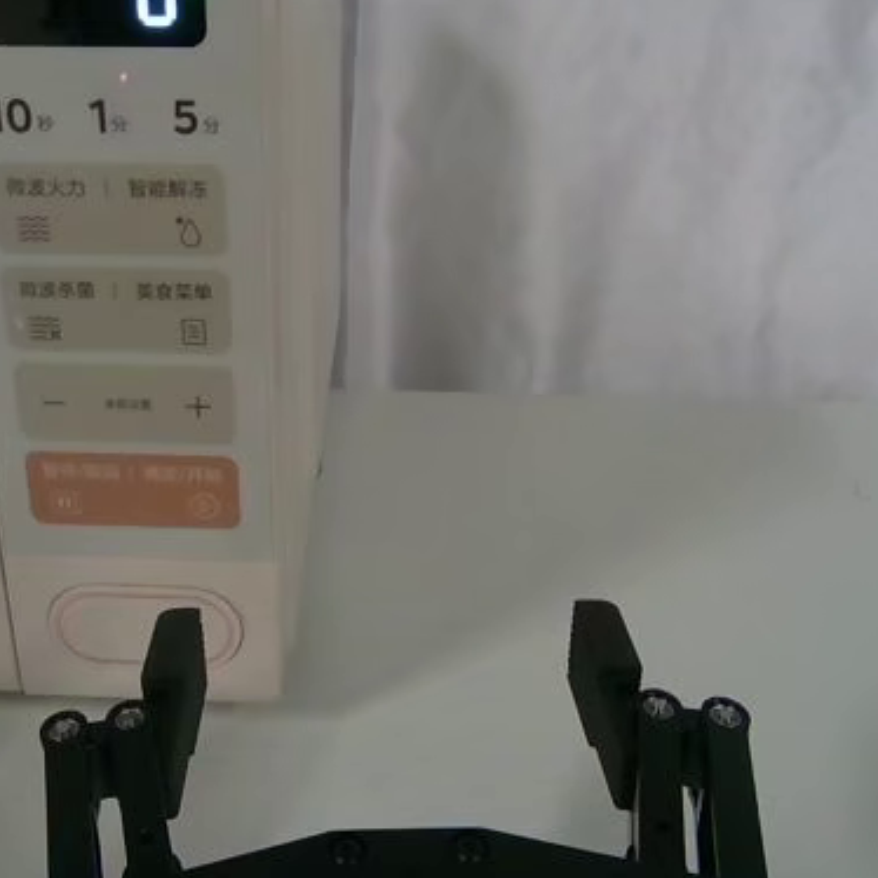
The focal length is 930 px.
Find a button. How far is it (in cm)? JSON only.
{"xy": [59, 207], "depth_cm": 22.8}
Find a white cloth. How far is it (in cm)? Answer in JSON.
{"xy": [728, 97], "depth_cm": 54.0}
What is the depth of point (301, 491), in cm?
32.1
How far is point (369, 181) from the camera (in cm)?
56.6
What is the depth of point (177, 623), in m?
0.167
